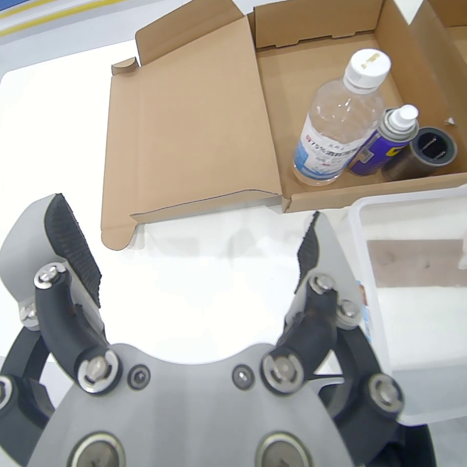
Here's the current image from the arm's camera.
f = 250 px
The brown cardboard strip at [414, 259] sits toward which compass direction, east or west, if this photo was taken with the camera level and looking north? east
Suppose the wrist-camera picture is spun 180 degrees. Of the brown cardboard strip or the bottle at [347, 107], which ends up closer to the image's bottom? the bottle
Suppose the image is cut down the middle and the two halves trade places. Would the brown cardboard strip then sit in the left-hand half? yes
